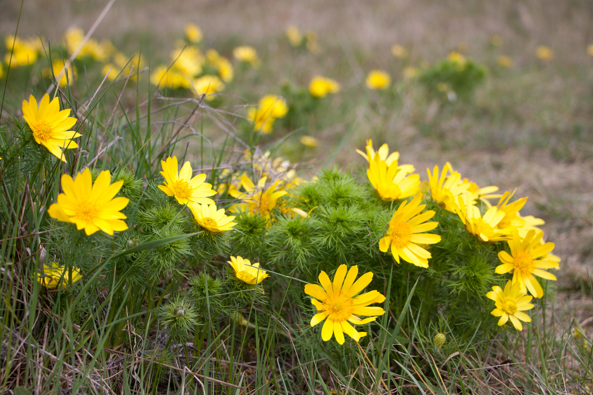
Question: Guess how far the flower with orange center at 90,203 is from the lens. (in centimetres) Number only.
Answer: 35.5

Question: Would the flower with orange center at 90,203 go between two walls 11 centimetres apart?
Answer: yes

